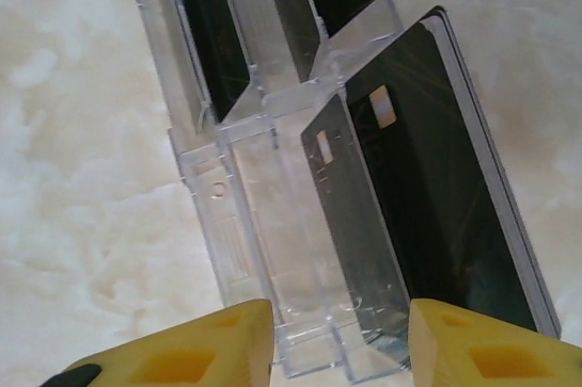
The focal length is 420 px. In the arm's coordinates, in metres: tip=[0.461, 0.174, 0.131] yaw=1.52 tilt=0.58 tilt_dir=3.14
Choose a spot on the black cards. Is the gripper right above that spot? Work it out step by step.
Black cards: at (429, 222)
Where the gripper would land: (346, 261)
Error right in the image ≈ 0.024 m
Error up in the image ≈ 0.021 m
Image right, in the arm's axes = (cos(yaw), sin(yaw)) = (cos(1.52), sin(1.52)) = (0.051, 0.999)
Image up, in the arm's axes = (-sin(yaw), cos(yaw)) = (-0.999, 0.051)
Move = error right × image right + error up × image up = 0.024 × (0.051, 0.999) + 0.021 × (-0.999, 0.051) = (-0.020, 0.025) m
Target = tip + move = (0.461, 0.174) + (-0.020, 0.025) = (0.441, 0.199) m
Length of the move = √((-0.020)² + 0.025²) = 0.032 m
Lined up (within 0.02 m)? 0.032 ≥ 0.02, so no
